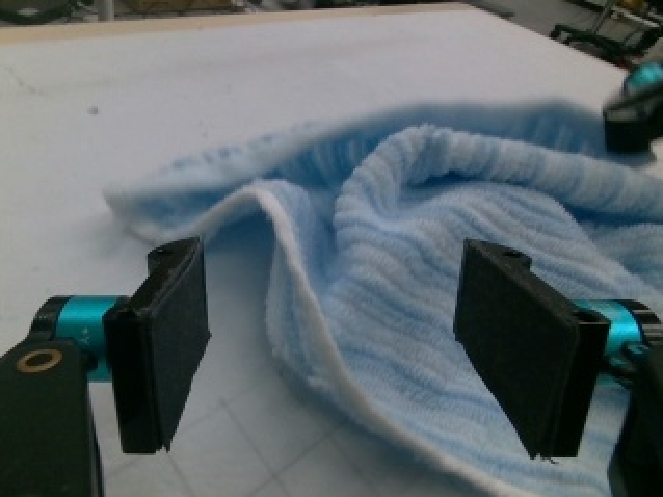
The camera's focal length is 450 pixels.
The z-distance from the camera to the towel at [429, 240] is 13.5 cm.
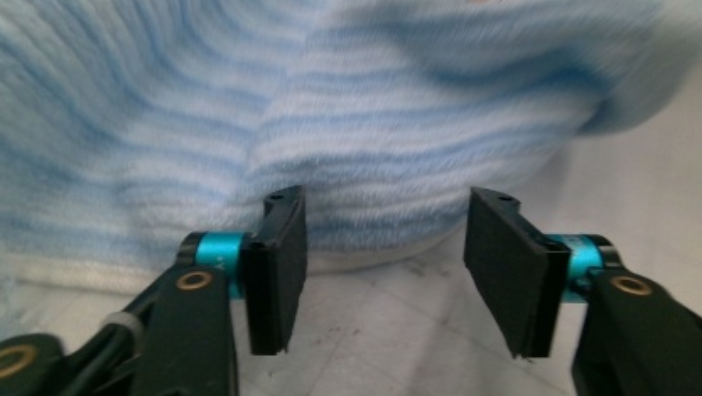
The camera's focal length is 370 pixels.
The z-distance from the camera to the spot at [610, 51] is 9.9 cm.
